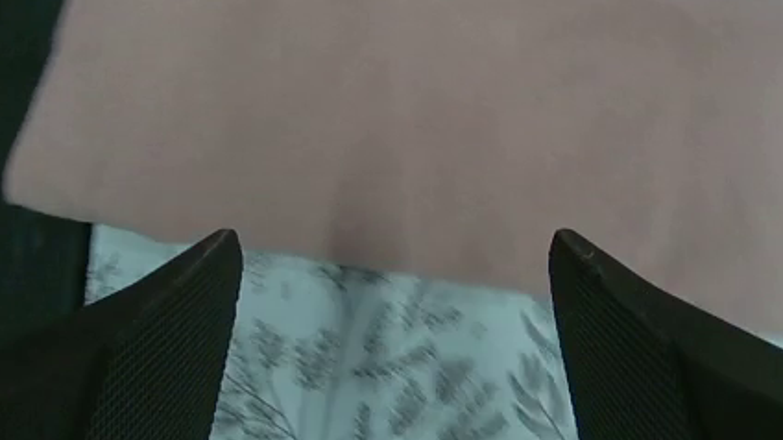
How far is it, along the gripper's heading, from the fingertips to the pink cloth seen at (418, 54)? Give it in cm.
8.9

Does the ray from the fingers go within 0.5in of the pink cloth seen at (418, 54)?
Nope.

